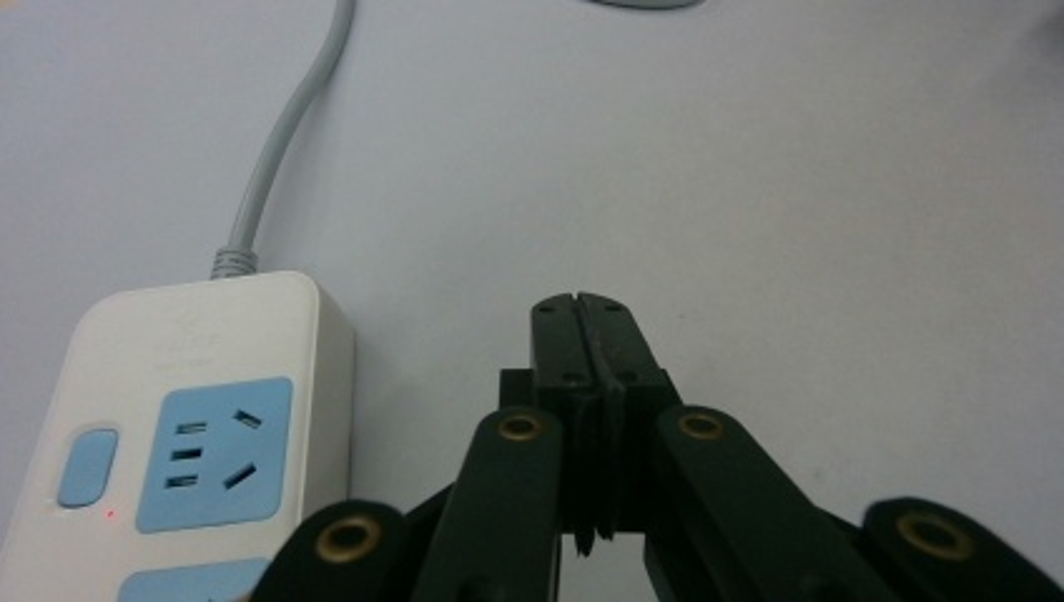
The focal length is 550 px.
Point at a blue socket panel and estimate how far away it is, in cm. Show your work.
Location: (217, 455)
Opposite edges: (207, 387), (222, 524)
Size in the image = sqrt((222 - 207)**2 + (524 - 387)**2) = 138 px
True size ~ 3.5 cm
Distance from the camera = focal length * true size / size in the image = 550 * 3.5 / 138 = 13.9 cm
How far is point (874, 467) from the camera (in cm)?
14.9
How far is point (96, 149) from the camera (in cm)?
22.7
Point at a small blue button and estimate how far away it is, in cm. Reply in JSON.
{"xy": [86, 465], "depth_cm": 13.3}
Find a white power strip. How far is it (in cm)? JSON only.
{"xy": [199, 377], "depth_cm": 14.2}
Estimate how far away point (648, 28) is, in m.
0.241
